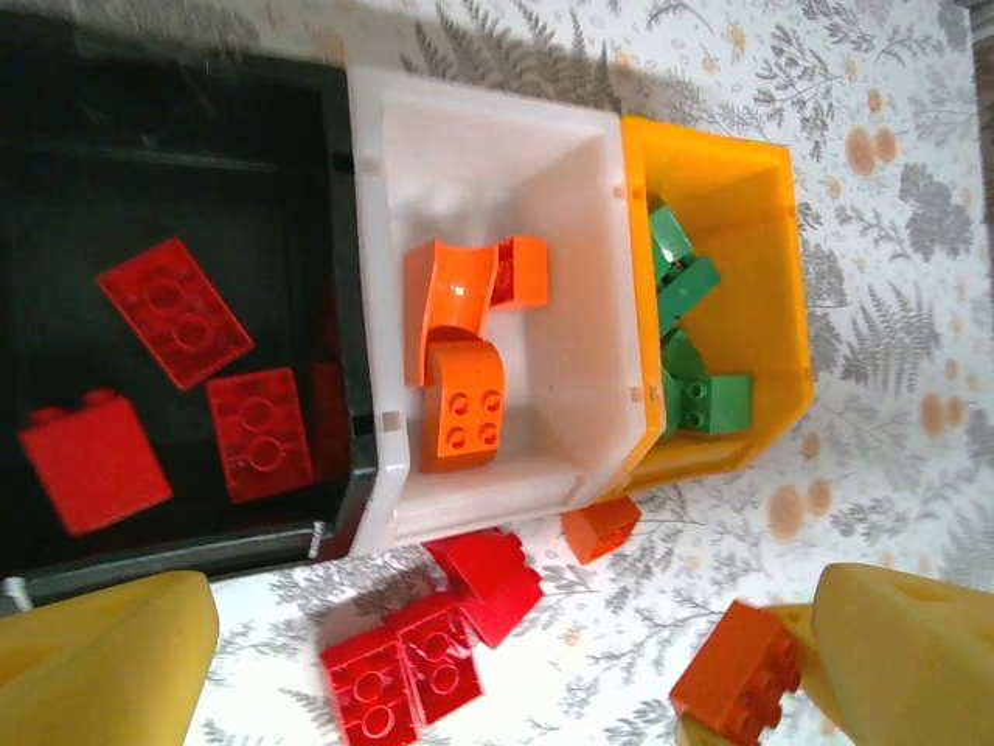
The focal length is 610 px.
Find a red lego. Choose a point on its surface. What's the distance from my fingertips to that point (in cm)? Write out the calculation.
Where the fingertips would meet: at (513, 595), depth ≈ 9.4 cm
Red lego: at (160, 291), depth ≈ 22.4 cm
Ahead = object depth - fingertip depth = 22.4 - 9.4 = 13.0 cm
Right of the fingertips ≈ -12.9 cm
Down from the fingertips ≈ -6.5 cm
Distance = √(ahead² + right² + down²) = √(13.0² + (-12.9)² + (-6.5)²) = 19.4 cm
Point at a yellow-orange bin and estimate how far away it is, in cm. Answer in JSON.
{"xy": [726, 187], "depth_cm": 33.8}
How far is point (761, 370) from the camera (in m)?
0.339
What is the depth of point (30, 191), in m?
0.222
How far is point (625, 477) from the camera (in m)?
0.291
